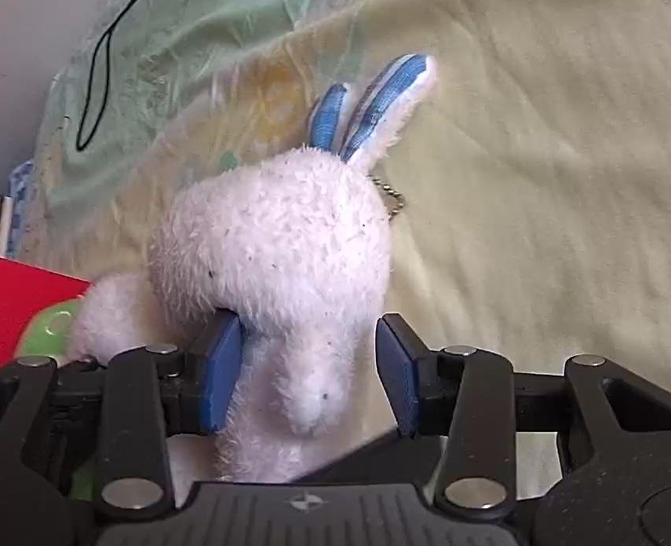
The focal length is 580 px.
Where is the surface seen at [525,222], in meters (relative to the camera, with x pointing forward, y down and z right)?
(0.156, -0.013, 0.053)

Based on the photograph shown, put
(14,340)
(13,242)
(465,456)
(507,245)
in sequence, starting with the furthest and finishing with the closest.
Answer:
(13,242)
(14,340)
(507,245)
(465,456)

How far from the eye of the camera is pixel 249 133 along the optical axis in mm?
278

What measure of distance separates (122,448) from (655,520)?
2.46 inches

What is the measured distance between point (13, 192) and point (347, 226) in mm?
820

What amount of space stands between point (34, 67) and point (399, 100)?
2.303ft

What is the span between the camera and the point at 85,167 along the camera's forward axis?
0.485m

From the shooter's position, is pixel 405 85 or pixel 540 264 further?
pixel 405 85

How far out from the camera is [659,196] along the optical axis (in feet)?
0.417

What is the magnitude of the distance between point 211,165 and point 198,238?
0.176 metres

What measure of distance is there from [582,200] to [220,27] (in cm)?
26.6

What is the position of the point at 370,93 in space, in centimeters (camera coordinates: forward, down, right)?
(19.8, -6.2, 1.3)

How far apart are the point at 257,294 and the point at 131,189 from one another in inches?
11.25

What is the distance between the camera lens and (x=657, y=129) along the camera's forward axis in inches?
5.09

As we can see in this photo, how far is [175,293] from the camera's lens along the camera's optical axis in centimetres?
14.2

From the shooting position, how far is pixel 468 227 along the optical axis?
0.562ft

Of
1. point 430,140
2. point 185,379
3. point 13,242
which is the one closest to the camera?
point 185,379

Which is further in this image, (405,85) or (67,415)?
(405,85)

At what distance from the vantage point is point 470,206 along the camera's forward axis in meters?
0.172

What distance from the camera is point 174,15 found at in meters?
0.408

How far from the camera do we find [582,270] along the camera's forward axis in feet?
0.461

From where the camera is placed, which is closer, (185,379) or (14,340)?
(185,379)

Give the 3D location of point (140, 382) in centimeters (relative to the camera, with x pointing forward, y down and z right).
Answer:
(8.4, 1.7, -2.9)
